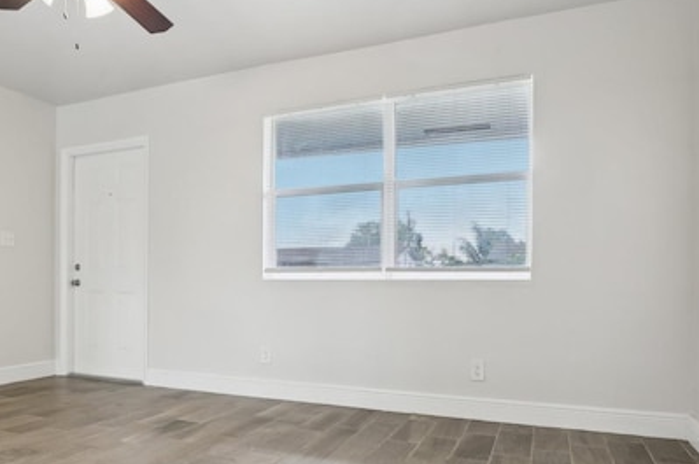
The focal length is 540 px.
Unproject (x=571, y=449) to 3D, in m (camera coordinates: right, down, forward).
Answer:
(1.18, 1.17, 2.96)

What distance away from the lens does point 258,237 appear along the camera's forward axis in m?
4.17

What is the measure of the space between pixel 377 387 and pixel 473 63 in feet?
7.49

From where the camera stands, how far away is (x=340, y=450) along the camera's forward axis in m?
2.83

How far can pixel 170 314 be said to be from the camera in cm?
441

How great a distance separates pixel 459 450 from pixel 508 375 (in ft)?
2.53

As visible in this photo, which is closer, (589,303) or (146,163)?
(589,303)

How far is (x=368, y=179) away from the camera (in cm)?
397

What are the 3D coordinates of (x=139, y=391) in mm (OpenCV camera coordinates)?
(-1725, 1306, 4170)

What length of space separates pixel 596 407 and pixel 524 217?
1214 millimetres

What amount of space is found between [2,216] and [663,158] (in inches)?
196

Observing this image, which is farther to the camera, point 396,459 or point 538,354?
point 538,354

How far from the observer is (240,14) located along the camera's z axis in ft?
11.2

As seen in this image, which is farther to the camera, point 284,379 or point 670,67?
point 284,379

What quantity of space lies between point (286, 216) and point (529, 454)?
2.34 meters

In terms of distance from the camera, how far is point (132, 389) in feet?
13.9

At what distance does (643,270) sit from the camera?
3292mm

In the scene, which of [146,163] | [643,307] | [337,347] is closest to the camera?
[643,307]

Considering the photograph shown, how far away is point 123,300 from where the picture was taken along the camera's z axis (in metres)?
4.72

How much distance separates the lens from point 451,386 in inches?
141

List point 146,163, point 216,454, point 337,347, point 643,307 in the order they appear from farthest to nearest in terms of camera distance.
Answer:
point 146,163, point 337,347, point 643,307, point 216,454

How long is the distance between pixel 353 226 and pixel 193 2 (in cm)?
181

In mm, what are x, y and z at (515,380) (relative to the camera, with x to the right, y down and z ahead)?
(1034, 946, 3462)
